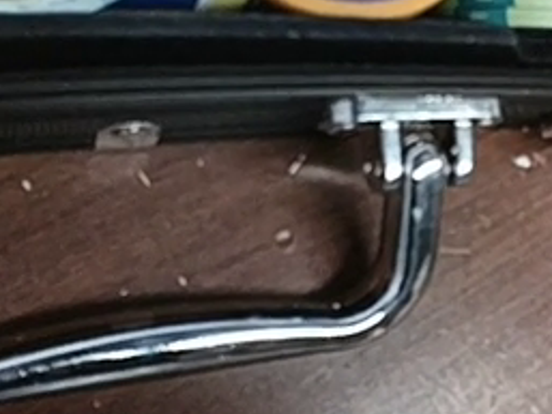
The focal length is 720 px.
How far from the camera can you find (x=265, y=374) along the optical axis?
0.131m

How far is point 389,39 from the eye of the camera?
0.107 m

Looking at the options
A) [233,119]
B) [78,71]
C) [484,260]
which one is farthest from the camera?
[484,260]

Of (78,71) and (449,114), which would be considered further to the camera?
(449,114)

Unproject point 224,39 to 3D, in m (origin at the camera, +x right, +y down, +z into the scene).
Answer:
(-0.008, -0.023, 0.099)

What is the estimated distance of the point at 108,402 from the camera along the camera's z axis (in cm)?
12.2

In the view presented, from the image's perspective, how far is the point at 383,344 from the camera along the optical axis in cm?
14.0

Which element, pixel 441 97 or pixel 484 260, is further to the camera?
pixel 484 260

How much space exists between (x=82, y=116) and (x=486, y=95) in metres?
0.068

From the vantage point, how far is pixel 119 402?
0.122m

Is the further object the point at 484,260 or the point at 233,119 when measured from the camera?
the point at 484,260

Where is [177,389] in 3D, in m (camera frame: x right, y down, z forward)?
(-0.018, 0.032, 0.126)

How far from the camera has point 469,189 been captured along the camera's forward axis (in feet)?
0.502

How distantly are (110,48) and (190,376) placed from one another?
56 mm

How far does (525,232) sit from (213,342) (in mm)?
78

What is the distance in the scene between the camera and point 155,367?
0.379 feet

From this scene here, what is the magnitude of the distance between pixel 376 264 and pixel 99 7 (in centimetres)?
6.7

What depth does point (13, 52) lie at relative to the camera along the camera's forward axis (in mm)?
92

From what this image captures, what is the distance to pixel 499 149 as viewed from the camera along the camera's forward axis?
0.158m

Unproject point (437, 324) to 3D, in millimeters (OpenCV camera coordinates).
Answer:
(33, 24, 145)

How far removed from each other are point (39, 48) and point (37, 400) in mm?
59

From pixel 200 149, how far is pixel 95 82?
4.0cm

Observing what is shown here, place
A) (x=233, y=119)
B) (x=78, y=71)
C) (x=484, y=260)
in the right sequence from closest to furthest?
1. (x=78, y=71)
2. (x=233, y=119)
3. (x=484, y=260)
